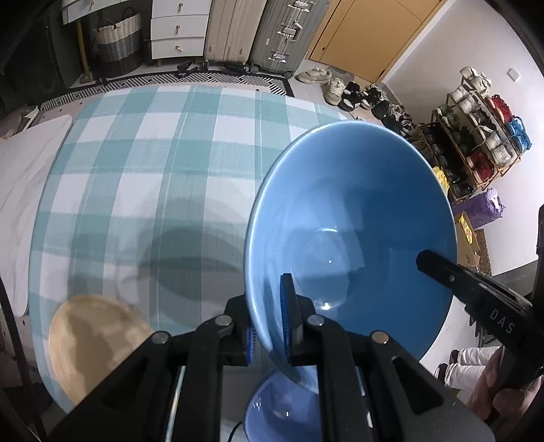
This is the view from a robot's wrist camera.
Distance to the checked tablecloth @ column 142, row 177 exceeds distance to the large blue bowl @ column 353, row 231 by how much (inches)? Roughly is fine.
approx. 4 inches
Taking the surface at column 327, row 283 as the closer one, how much farther is the surface at column 120, row 111 (inches)? Roughly is fine.
approx. 5 inches
How far is the surface at column 137, row 144 from me, looking through this camera (inches)? Roughly is fine.
approx. 12 inches
